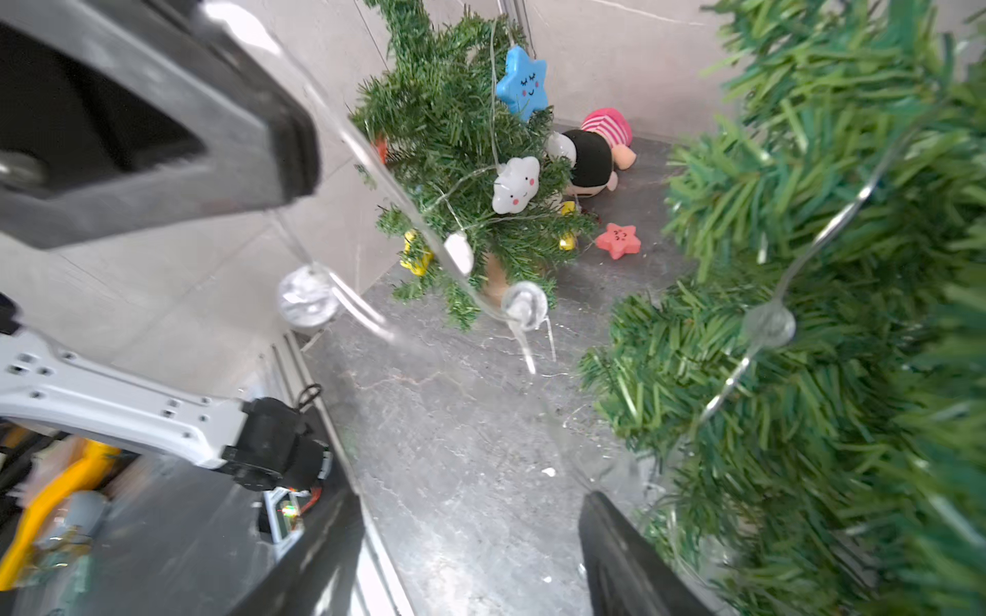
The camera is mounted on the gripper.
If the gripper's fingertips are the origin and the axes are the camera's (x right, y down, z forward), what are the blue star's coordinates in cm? (4.3, -23.8, 22.6)
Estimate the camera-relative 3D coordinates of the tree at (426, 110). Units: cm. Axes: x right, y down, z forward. (-4.5, -17.1, 31.9)
